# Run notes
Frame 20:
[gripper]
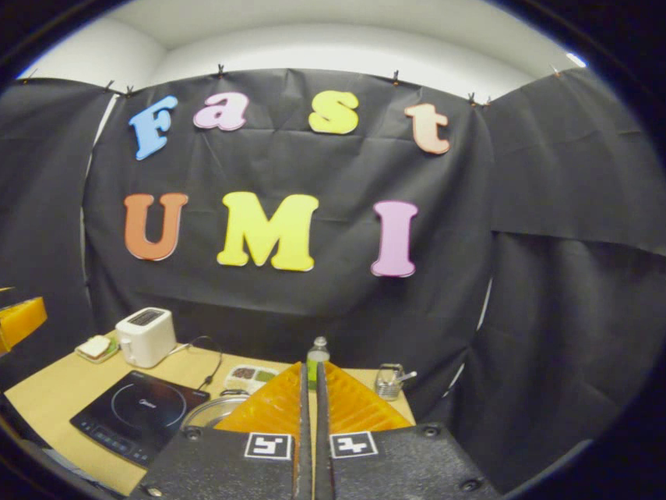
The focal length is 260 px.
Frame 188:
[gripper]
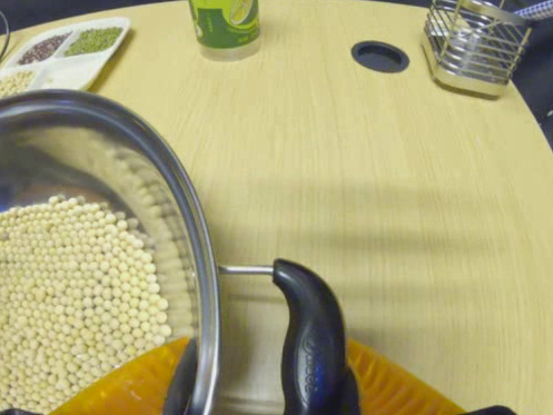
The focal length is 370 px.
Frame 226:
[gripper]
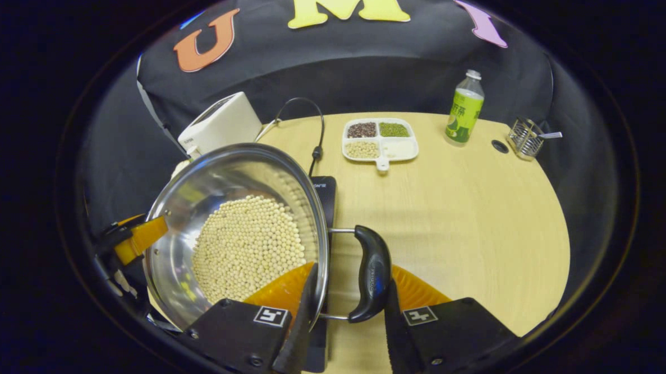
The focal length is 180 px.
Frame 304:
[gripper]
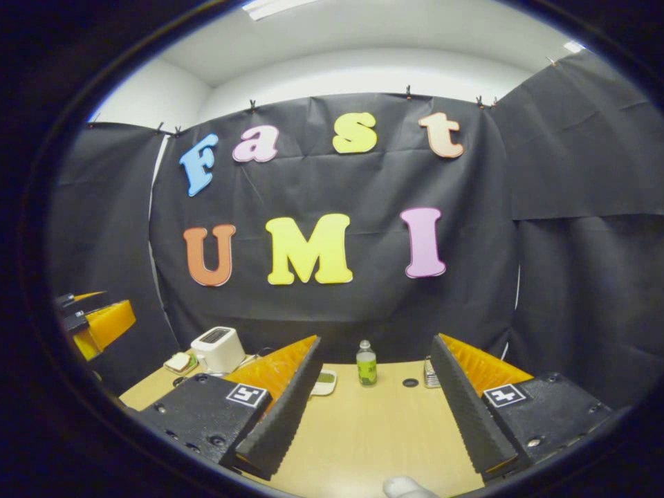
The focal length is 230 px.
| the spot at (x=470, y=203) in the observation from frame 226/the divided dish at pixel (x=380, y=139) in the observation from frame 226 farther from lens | the divided dish at pixel (x=380, y=139) in the observation from frame 226 |
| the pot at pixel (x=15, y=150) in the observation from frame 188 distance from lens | 19.1 centimeters |
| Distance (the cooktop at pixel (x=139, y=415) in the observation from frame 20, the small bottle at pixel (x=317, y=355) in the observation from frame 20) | 50.9 centimeters |
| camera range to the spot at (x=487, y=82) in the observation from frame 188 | 27.2 centimeters |
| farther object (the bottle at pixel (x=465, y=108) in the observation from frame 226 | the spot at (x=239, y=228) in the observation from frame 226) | the bottle at pixel (x=465, y=108) in the observation from frame 226 |
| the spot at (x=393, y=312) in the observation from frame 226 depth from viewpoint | 6.7 centimeters |
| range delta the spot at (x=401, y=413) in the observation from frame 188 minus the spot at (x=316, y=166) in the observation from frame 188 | -16.4 centimeters |
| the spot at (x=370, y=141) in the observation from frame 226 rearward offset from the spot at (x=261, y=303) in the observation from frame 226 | 29.6 centimeters |
